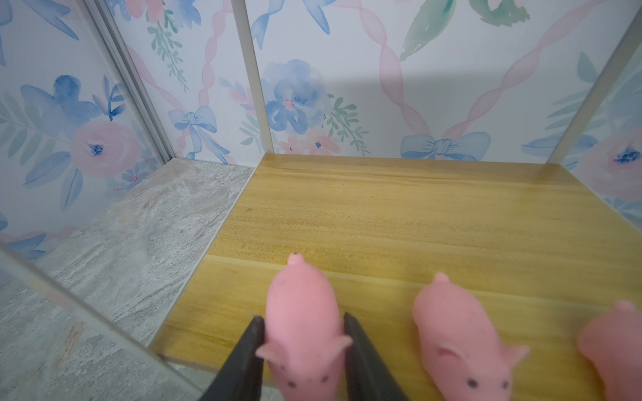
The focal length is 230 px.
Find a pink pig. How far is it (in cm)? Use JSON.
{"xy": [302, 312], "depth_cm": 8.2}
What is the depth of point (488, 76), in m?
0.343
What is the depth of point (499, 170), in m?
0.207
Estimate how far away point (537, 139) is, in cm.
37.0
